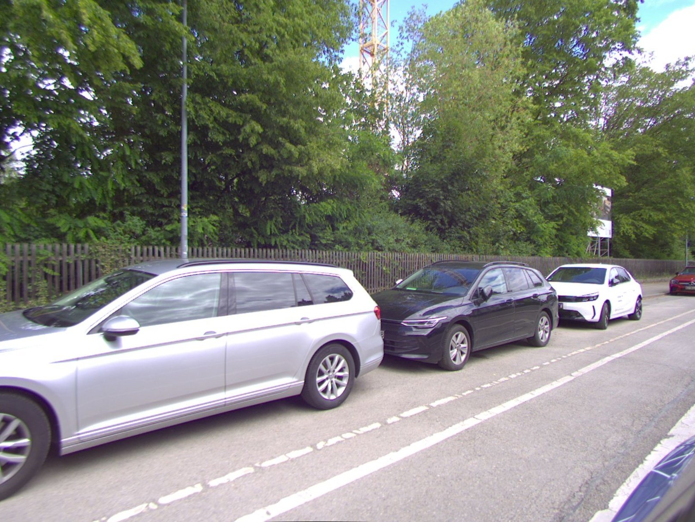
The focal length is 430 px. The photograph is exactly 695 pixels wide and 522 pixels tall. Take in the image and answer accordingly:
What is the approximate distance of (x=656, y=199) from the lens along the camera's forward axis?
31.5 metres

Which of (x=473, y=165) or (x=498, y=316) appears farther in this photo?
(x=473, y=165)

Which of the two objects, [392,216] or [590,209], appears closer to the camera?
[392,216]

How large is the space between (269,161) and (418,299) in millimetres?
4604

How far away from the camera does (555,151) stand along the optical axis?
1945 centimetres

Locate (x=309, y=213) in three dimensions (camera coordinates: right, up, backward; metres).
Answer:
(-0.94, 1.09, -10.35)

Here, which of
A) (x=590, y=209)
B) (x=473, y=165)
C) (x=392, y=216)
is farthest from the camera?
(x=590, y=209)

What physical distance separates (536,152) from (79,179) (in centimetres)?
2010

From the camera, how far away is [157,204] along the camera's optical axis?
9.39 metres

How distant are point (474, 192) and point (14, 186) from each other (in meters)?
14.9

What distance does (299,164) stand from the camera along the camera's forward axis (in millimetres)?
8588

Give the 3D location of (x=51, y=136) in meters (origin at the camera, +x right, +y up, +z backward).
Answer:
(-5.26, 2.11, -7.30)

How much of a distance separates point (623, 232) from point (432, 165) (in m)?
21.0

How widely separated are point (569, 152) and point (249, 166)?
625 inches

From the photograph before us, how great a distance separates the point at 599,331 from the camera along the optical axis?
955 centimetres

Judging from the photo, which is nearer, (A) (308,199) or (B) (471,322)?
(B) (471,322)

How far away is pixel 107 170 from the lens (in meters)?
7.71

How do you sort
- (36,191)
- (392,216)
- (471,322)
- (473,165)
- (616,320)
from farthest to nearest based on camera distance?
(473,165)
(392,216)
(616,320)
(36,191)
(471,322)

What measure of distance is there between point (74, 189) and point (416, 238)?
935cm

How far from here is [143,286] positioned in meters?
3.22

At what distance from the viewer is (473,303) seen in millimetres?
6444

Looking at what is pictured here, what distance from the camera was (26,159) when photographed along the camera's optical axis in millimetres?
6884

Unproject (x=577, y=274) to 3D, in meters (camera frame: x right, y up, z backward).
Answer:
(6.22, -0.35, -12.15)
